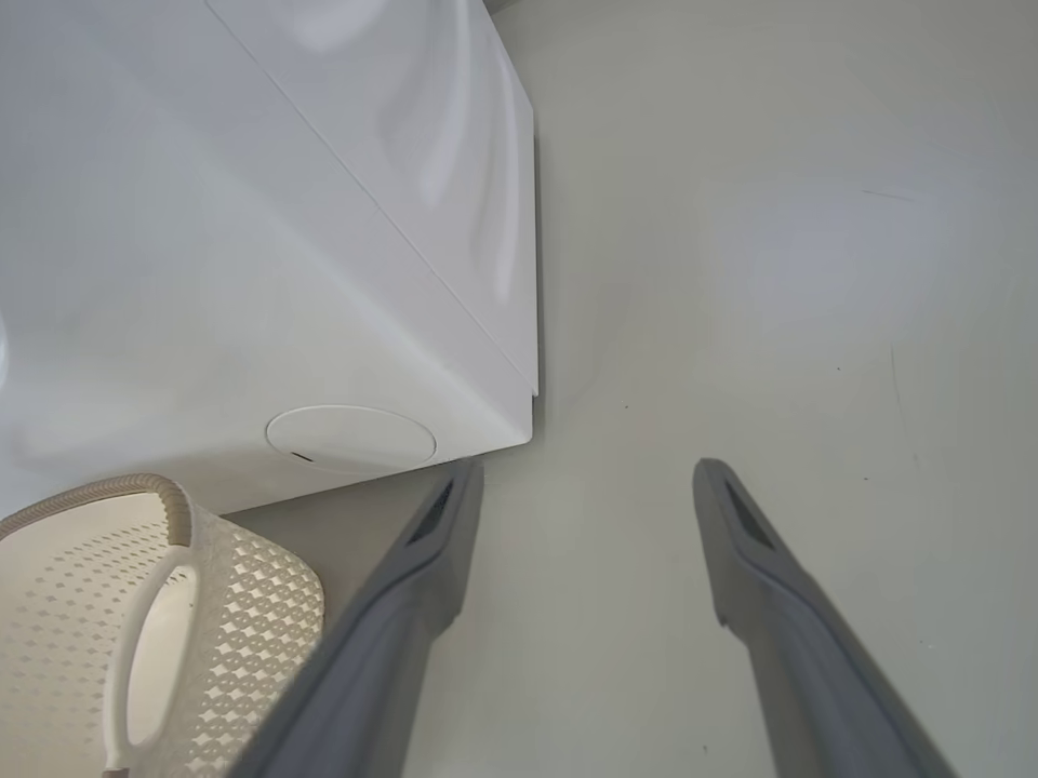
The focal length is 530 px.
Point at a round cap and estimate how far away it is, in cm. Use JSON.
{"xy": [351, 439], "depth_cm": 35.3}
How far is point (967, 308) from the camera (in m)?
0.310
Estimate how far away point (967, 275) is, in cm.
32.0
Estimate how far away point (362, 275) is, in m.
0.231
